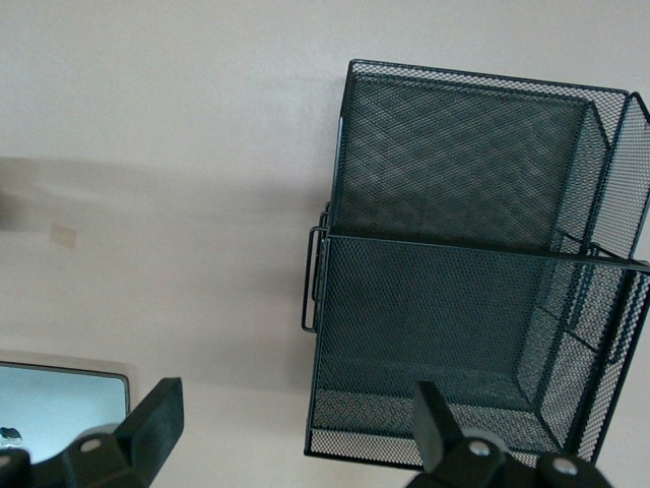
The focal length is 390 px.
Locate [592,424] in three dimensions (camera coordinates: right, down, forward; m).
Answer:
(0.228, 0.153, 0.334)

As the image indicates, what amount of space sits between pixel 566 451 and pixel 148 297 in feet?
1.534

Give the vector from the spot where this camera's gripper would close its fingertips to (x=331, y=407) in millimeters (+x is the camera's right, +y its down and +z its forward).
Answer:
(15, 100, 224)

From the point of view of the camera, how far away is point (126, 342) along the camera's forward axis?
1.602 feet

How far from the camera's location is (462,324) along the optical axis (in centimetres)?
46.2

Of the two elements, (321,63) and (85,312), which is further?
(85,312)

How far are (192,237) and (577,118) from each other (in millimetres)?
431

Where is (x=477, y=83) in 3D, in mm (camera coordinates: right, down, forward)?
(152, -163, 394)

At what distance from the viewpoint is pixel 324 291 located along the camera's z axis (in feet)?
1.012

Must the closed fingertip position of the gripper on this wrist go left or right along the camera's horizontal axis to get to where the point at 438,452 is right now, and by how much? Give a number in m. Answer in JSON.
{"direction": "right", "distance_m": 0.044}

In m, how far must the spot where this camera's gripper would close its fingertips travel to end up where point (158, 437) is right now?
0.057

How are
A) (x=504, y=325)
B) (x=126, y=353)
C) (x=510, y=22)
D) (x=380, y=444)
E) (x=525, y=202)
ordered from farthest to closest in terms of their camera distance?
(x=126, y=353) > (x=504, y=325) > (x=525, y=202) > (x=510, y=22) > (x=380, y=444)

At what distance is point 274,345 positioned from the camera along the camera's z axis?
0.482 metres

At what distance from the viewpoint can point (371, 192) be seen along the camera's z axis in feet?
1.404

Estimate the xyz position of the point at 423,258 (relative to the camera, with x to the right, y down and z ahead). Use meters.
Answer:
(0.107, 0.015, 0.443)

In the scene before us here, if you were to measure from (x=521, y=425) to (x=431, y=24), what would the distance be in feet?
1.356

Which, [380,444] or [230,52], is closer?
[380,444]

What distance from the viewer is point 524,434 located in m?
0.384

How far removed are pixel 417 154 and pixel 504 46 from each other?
5.21 inches

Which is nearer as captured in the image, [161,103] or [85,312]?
[161,103]

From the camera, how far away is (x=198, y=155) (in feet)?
1.398

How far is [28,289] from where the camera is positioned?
1.556ft

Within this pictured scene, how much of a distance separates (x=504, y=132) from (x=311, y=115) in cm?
20.1

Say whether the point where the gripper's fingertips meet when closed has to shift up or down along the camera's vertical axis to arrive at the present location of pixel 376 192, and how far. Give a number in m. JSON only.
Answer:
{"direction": "up", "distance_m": 0.117}

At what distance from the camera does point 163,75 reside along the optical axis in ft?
1.332

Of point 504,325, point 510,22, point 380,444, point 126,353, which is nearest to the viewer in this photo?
point 380,444

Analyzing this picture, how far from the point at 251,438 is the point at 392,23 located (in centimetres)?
52.0
